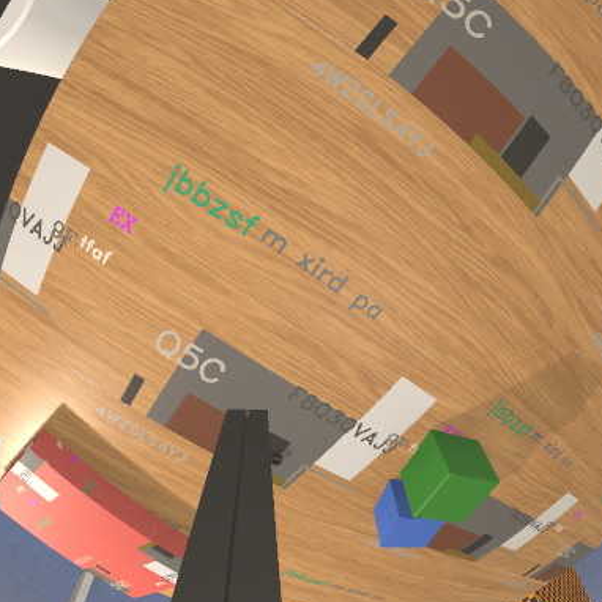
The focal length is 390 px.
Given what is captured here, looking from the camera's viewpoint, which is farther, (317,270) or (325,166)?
(317,270)

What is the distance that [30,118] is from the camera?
46.6 centimetres

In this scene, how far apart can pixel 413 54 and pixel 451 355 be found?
0.201 m

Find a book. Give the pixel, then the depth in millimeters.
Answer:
[89,519], 294 millimeters

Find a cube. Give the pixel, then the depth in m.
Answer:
(401, 520), 0.270 m

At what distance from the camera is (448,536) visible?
34.9 centimetres

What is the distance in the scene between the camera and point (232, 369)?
0.265 m

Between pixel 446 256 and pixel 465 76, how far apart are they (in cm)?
11.5

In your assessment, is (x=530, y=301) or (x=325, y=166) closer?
(x=325, y=166)

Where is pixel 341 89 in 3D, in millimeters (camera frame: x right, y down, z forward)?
(24, -121, 201)

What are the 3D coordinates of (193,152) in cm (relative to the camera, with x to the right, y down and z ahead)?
(-6.2, -8.8, 21.2)

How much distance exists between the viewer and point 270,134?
0.689 ft

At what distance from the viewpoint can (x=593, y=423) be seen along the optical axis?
29.9cm

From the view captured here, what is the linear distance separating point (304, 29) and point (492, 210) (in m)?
0.158

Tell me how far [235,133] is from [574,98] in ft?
0.746

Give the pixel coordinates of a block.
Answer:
(448, 478)

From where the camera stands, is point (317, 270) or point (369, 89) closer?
point (369, 89)

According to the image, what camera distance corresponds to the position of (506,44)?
18.7 centimetres

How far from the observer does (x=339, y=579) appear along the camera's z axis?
37.5 cm

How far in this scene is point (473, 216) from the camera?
22.9 cm
